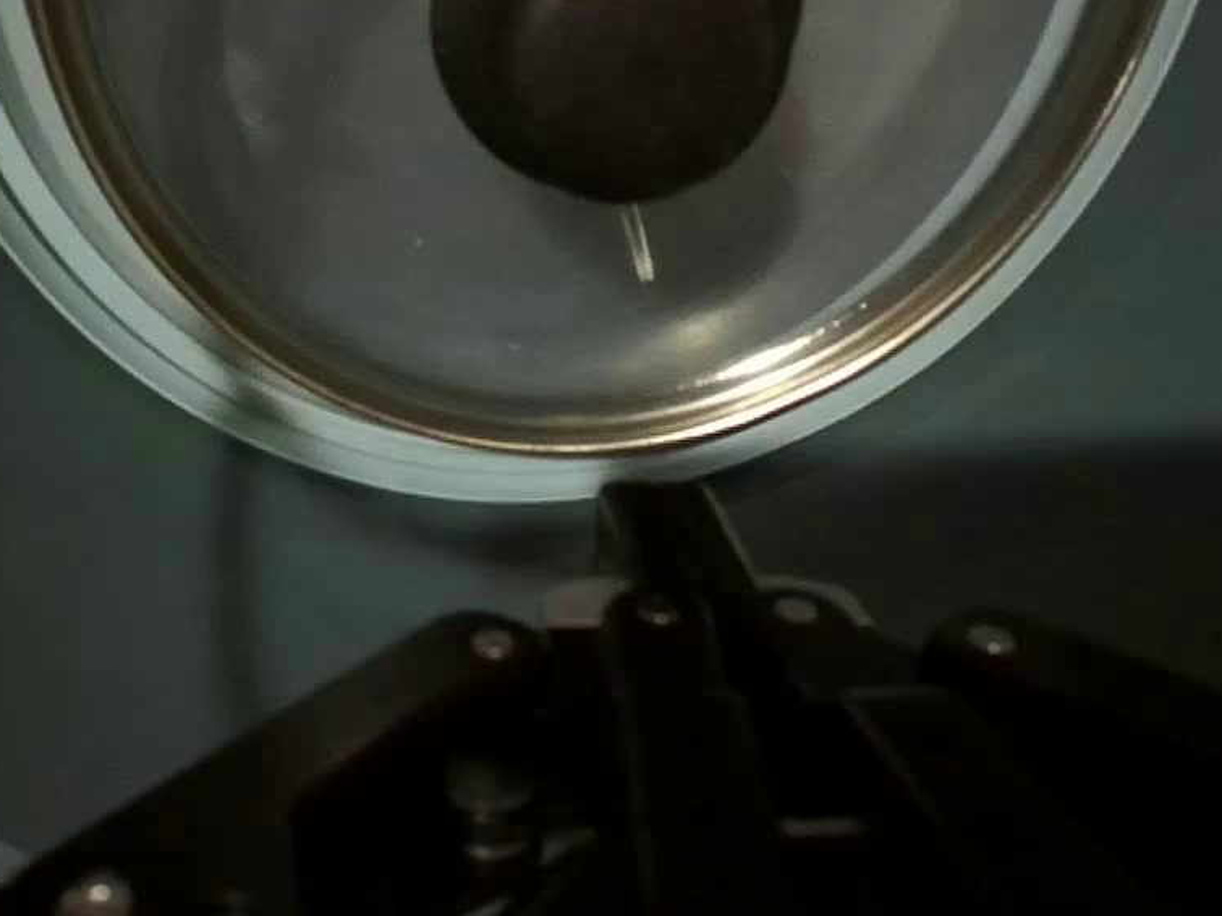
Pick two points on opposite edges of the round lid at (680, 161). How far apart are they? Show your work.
True span ≈ 17.8 cm
Edges: (83, 161), (1081, 161)
Apparent span = 1081 − 83 = 998 px
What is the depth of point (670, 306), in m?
0.238
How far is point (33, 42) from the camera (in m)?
0.196
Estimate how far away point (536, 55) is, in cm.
16.8
